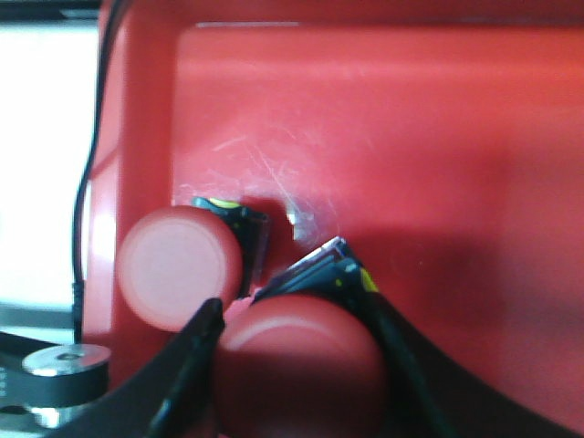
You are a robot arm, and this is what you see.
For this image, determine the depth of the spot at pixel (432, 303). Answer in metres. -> roughly 0.201 metres
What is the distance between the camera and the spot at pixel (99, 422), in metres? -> roughly 0.066 metres
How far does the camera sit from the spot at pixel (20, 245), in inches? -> roughly 8.8 inches
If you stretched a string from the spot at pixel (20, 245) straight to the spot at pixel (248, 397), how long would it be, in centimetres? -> roughly 19.0 centimetres
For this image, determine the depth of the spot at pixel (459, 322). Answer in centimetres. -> roughly 20.0 centimetres
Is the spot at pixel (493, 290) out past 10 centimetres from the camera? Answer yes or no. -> yes
